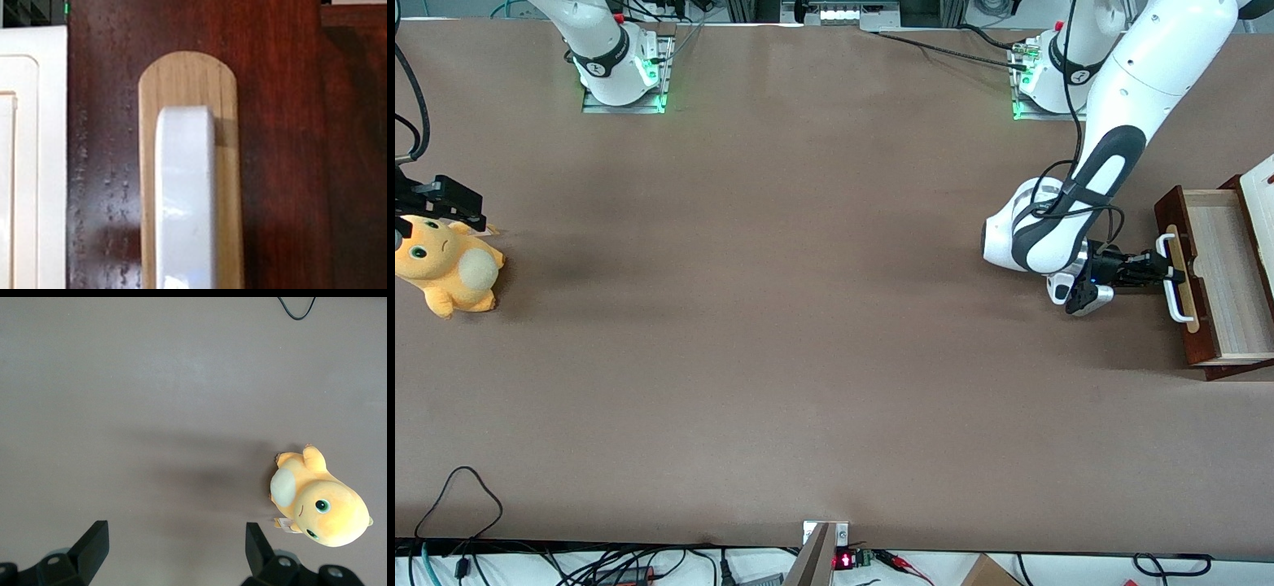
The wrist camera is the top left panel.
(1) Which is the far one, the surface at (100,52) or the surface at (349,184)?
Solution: the surface at (349,184)
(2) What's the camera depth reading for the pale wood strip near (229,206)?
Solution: 15.9 centimeters
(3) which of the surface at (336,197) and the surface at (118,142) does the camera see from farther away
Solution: the surface at (336,197)
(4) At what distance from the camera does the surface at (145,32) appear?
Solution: 18.0 centimeters
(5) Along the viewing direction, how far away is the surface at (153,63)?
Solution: 17.4 centimeters
